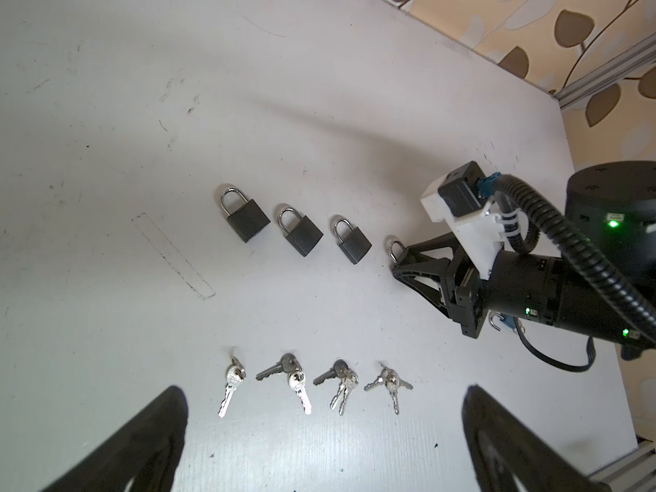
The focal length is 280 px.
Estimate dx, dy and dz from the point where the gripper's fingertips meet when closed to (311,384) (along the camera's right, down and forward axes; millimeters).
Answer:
(-15, 78, 178)

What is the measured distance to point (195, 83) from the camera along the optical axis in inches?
11.08

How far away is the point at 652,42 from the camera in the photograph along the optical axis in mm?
561

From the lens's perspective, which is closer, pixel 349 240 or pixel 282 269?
pixel 282 269

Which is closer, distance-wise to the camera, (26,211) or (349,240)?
(26,211)

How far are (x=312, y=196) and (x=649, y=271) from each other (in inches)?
10.64

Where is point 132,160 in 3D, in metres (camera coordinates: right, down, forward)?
(-0.174, -0.071, 0.242)

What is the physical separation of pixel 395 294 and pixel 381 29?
1.269 feet

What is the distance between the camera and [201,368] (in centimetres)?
23.3

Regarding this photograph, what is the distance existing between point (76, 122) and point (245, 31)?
202 mm

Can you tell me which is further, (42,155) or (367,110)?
(367,110)

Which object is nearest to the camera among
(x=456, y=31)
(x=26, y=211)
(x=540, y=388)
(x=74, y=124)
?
(x=26, y=211)

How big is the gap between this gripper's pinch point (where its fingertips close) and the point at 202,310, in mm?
185

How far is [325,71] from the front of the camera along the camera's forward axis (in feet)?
1.19

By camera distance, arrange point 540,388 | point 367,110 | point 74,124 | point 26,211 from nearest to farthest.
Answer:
point 26,211 < point 74,124 < point 367,110 < point 540,388

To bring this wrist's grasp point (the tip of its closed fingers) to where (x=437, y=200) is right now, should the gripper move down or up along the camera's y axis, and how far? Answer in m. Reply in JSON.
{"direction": "up", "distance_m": 0.088}

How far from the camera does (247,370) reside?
0.25 m

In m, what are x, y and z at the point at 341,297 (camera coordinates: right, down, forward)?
(0.015, 0.054, 0.305)

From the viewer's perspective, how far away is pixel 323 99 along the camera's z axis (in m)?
0.35

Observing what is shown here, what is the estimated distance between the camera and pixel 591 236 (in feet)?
0.59

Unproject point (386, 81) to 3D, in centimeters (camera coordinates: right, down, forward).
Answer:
(8.8, -23.1, 41.2)

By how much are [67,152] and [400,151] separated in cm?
36.5

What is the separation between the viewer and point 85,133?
0.756 ft

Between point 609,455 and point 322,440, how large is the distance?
0.54 m

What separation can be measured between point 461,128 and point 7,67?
1.812 ft

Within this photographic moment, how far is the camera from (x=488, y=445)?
7.8 cm

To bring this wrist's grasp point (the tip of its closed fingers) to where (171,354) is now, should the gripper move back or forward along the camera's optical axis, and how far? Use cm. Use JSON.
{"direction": "forward", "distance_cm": 13.2}
